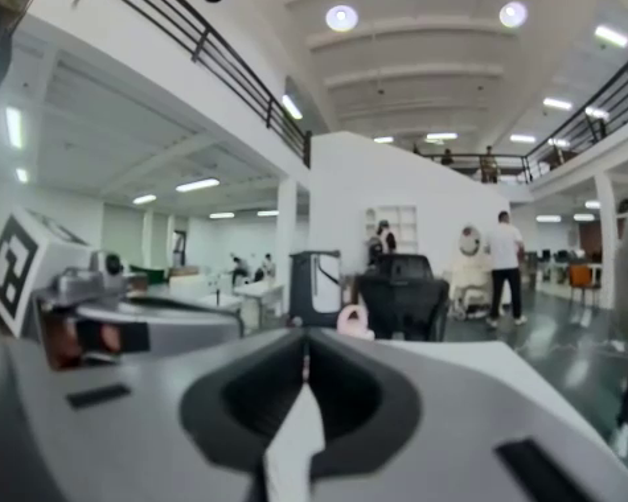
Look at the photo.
In this image, the depth of the pink cup at column 351, row 320 is roughly 0.51 m.
From the viewpoint of this photo, pixel column 456, row 300 is 2.84 m away.
From the look of it, pixel column 381, row 82 is 4.33 m from the camera.
The vector from the pink cup at column 351, row 320 to pixel column 458, row 357 has a length of 0.42 m.
Pixel column 306, row 90 and pixel column 456, row 300 sit about 5.36 m from each other.
